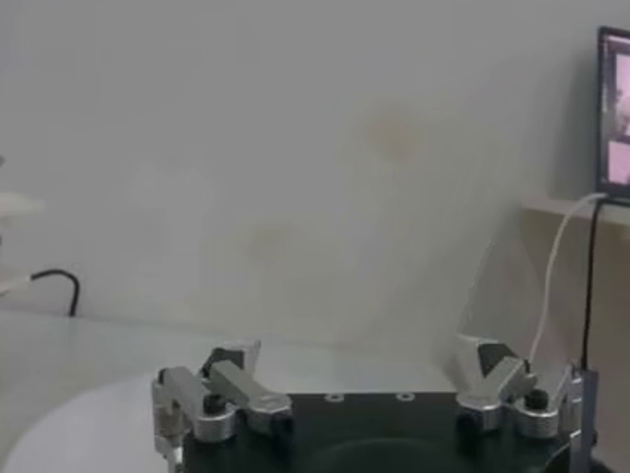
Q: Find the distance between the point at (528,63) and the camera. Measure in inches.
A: ~26.9 in
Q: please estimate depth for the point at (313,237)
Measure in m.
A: ~0.697 m
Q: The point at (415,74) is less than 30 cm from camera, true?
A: no
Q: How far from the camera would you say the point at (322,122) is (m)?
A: ~0.680 m
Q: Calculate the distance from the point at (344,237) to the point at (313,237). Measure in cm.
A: ~4.4 cm
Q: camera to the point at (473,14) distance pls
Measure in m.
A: ~0.673 m
